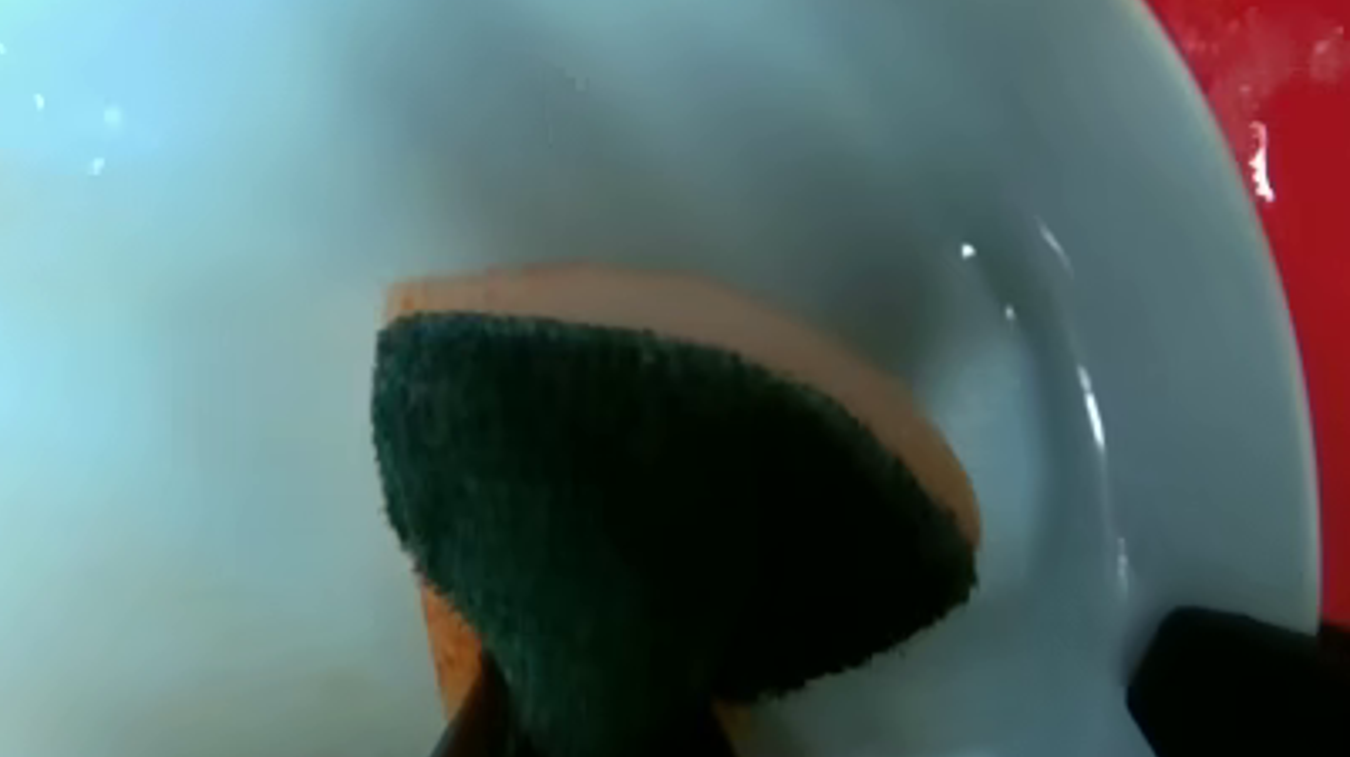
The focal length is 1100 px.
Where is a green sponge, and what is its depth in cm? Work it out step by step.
Pixel: (681, 543)
Edges: (449, 600), (804, 387)
Size in the image = sqrt((804 - 449)**2 + (600 - 387)**2) = 414 px
Actual size ~ 2.9 cm
Depth = focal length * actual size / size in the image = 1100 * 2.9 / 414 = 7.7 cm
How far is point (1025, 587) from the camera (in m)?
0.126
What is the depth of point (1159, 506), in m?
0.122
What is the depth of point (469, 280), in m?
0.098
